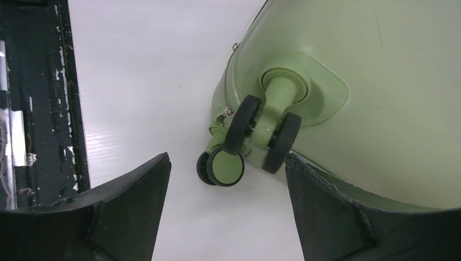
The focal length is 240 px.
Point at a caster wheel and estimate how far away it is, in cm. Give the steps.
Pixel: (280, 144)
Endpoints: (268, 172), (294, 114)
Span in the image = √((294 − 268)² + (172 − 114)²) = 64 px
Real span ≈ 5.1 cm
Distance = focal length × real span ÷ span in the image = 240 × 5.1 ÷ 64 = 19.1 cm
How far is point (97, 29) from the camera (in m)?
0.356
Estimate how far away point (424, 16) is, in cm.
26.4
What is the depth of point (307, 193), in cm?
10.7
